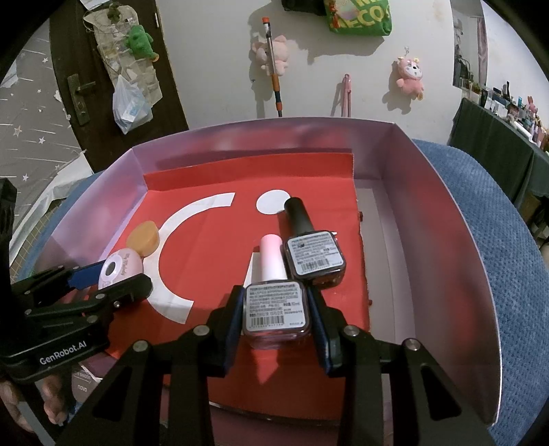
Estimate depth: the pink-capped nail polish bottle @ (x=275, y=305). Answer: 0.103m.
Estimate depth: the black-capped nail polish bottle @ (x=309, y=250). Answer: 0.128m.
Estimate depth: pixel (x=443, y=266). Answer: 0.084m.
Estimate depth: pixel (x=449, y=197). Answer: 0.080m.
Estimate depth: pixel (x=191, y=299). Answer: 0.141m.
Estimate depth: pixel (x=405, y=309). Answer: 0.113m.
